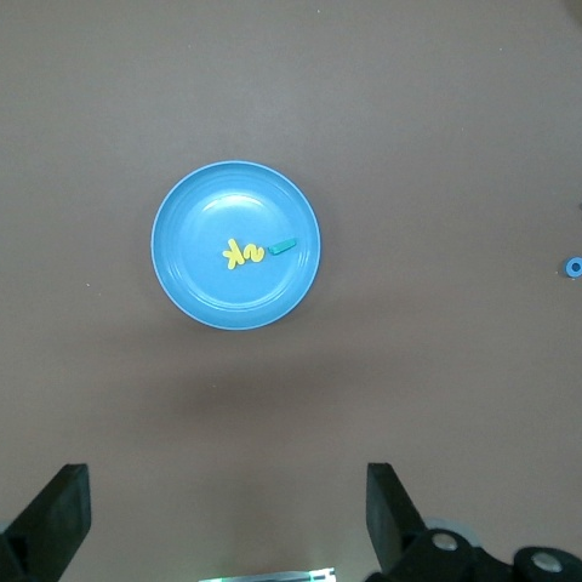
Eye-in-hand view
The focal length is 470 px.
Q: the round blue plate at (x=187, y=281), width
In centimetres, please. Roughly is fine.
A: 20 centimetres
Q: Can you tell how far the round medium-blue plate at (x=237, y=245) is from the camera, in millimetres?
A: 565 millimetres
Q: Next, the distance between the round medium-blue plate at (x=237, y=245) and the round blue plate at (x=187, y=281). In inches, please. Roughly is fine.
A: 3 inches
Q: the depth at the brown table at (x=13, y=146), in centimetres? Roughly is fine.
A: 54 centimetres
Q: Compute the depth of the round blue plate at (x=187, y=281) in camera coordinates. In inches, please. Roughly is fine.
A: 22 inches
